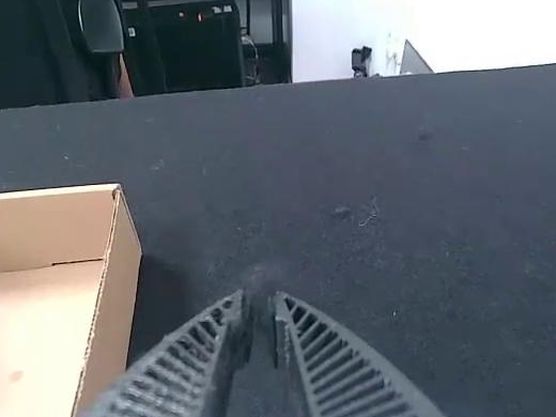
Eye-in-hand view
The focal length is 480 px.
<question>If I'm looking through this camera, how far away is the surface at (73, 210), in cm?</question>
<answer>Along the camera's viewing axis, the surface at (73, 210) is 24.7 cm out.</answer>
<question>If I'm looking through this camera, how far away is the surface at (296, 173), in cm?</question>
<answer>Along the camera's viewing axis, the surface at (296, 173) is 32.5 cm out.</answer>
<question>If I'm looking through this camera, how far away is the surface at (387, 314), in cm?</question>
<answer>Along the camera's viewing axis, the surface at (387, 314) is 24.1 cm out.</answer>
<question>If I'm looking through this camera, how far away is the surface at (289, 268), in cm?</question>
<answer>Along the camera's viewing axis, the surface at (289, 268) is 26.7 cm out.</answer>
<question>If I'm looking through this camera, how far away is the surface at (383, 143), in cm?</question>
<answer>Along the camera's viewing axis, the surface at (383, 143) is 34.2 cm out.</answer>
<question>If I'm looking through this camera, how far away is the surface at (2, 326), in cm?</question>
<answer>Along the camera's viewing axis, the surface at (2, 326) is 25.0 cm out.</answer>
